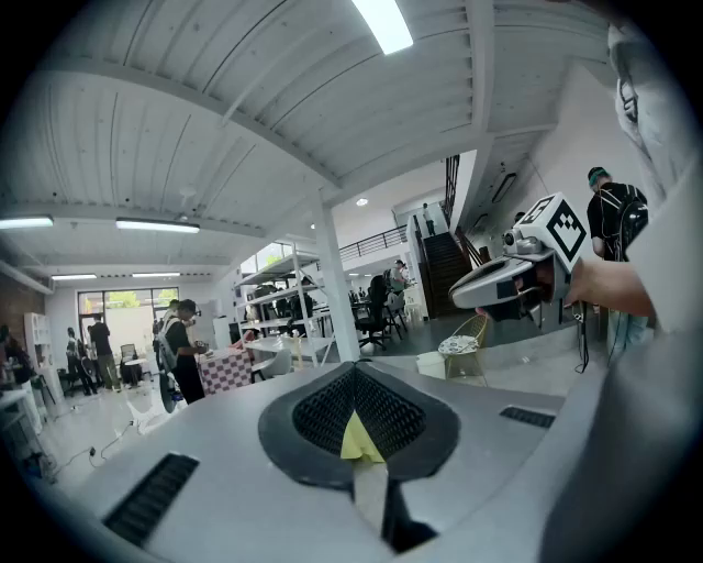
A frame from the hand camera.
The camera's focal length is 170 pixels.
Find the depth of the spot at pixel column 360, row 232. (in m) 8.65 metres
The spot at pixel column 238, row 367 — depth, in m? 1.70 metres
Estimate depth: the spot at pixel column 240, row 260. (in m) 3.90 metres
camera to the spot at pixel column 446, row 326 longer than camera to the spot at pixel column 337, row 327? Yes
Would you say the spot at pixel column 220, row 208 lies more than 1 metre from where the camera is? Yes
